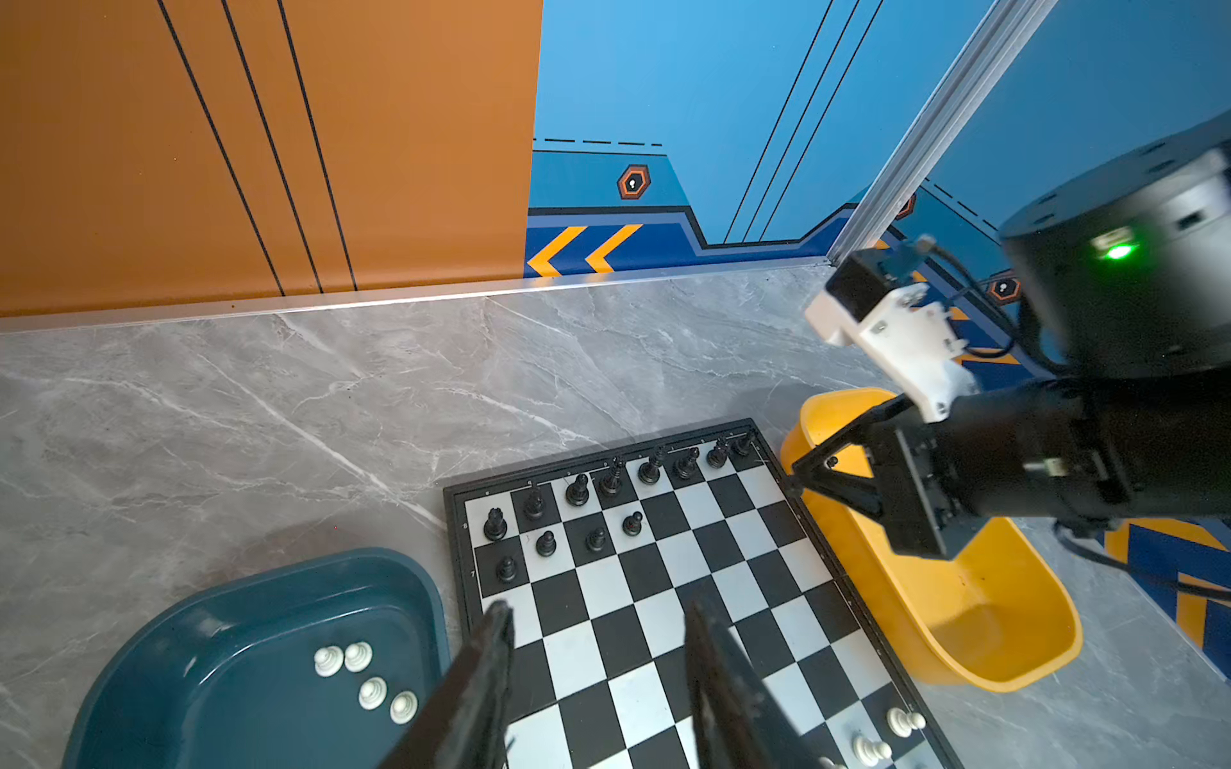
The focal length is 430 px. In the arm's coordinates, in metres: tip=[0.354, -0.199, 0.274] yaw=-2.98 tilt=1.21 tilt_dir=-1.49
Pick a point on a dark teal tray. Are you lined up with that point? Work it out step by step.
Dark teal tray: pixel (219, 620)
Spot straight below the gripper: (511, 737)
Gap right in the picture ≈ -0.180 m
Gap up in the picture ≈ 0.047 m
Picture right, in the arm's axes = (cos(yaw), sin(yaw)) = (cos(-2.98), sin(-2.98)) = (-0.987, -0.161)
Picture up, in the arm's axes = (-sin(yaw), cos(yaw)) = (0.161, -0.987)
Move = gap right × picture right + gap up × picture up = -0.180 × (-0.987, -0.161) + 0.047 × (0.161, -0.987) = (0.185, -0.017) m
Target = tip + move = (0.354, -0.199) + (0.185, -0.017) = (0.539, -0.216) m
Length of the move = √(0.185² + (-0.017)²) = 0.186 m
Lined up (within 0.02 m)? 0.186 ≥ 0.02, so no
